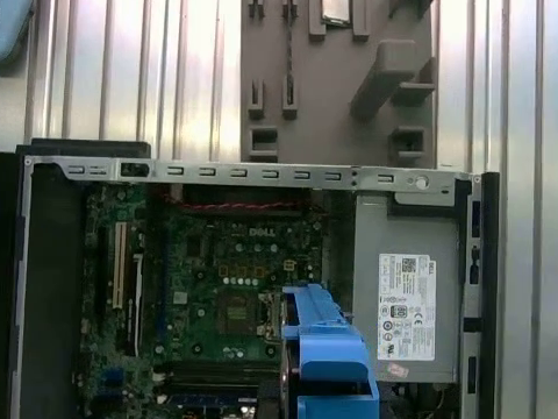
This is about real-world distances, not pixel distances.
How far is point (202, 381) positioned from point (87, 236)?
187 mm

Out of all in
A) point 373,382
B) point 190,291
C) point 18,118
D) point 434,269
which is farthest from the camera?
point 18,118

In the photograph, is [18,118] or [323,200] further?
[18,118]

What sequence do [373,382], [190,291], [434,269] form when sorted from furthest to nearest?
[190,291], [434,269], [373,382]

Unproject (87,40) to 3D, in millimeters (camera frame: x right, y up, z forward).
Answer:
(-208, 184, 510)

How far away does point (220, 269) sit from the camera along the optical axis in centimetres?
46.6

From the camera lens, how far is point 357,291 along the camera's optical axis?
335 millimetres

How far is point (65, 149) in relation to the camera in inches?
13.64

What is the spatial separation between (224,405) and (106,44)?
40.1cm

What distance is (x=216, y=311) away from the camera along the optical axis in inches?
18.52

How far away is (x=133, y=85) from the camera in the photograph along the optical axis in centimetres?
50.7

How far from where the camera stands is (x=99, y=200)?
47.7 centimetres

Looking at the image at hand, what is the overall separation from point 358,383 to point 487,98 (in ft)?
1.550

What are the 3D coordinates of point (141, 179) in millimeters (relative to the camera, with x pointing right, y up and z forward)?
(-95, 20, 323)

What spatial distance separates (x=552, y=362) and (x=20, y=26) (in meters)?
0.666

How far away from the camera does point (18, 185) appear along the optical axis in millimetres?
324

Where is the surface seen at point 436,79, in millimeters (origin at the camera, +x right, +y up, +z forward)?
(158, 130, 462)

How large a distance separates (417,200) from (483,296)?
83mm

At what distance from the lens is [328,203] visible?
0.444 meters

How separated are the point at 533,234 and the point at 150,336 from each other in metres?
0.416

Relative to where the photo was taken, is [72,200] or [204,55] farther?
[204,55]

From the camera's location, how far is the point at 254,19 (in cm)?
50.5

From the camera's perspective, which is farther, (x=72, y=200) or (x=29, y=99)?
(x=29, y=99)
